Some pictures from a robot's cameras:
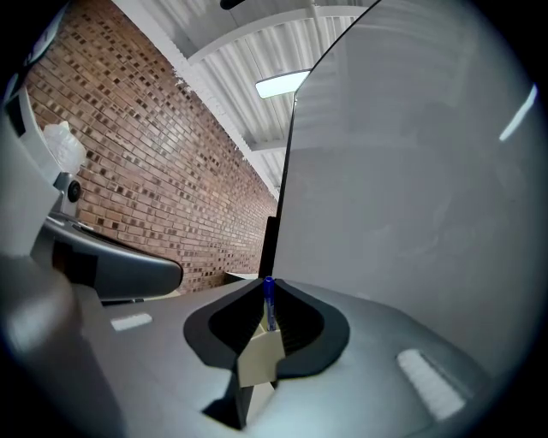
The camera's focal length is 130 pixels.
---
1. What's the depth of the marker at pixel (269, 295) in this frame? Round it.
9 cm
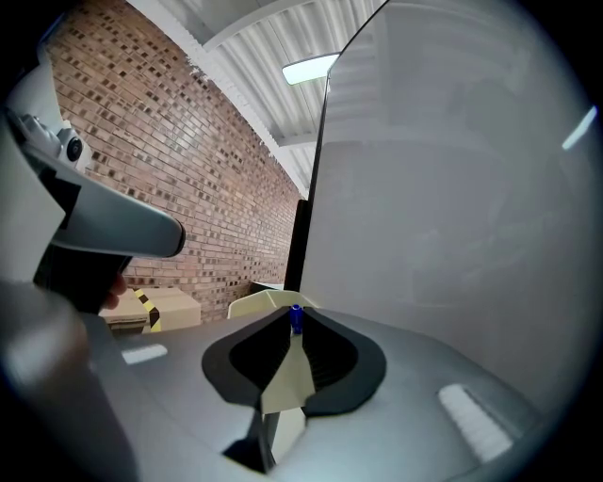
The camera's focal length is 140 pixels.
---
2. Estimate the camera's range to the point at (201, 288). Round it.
109 cm
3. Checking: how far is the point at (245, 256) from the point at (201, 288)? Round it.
64 cm
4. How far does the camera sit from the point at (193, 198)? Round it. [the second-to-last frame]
120 cm
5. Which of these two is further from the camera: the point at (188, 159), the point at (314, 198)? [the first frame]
the point at (188, 159)
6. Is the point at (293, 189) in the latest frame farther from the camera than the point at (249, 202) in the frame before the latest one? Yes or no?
yes
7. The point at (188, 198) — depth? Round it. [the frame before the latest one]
115 cm
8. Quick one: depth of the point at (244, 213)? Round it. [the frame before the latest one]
214 cm
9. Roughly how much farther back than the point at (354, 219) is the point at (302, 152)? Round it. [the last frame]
228 cm
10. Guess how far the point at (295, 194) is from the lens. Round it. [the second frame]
276 cm
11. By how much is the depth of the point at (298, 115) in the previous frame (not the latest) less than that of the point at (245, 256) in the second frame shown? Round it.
128 cm
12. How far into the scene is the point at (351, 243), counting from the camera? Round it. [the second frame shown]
20 cm
